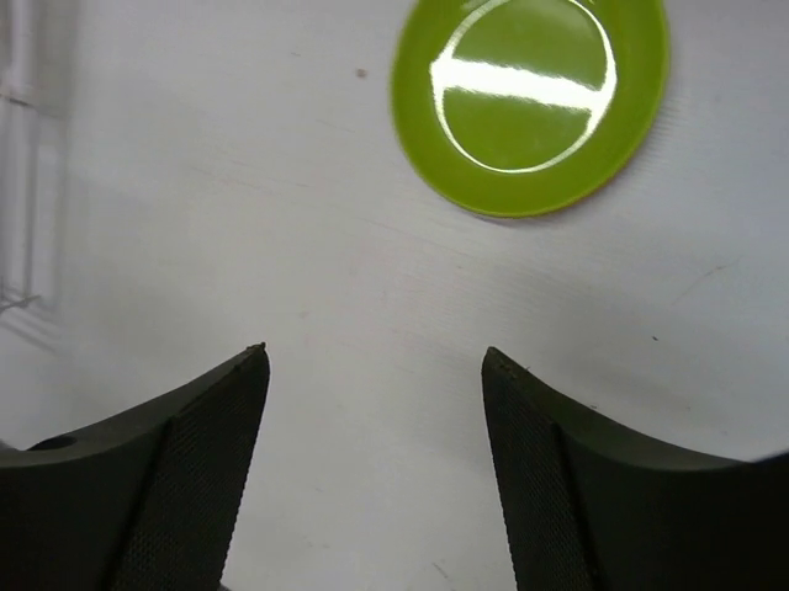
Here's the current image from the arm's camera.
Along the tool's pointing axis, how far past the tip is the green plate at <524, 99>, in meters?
Close to 0.19 meters.

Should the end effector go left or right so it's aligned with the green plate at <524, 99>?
From what I can see, right.

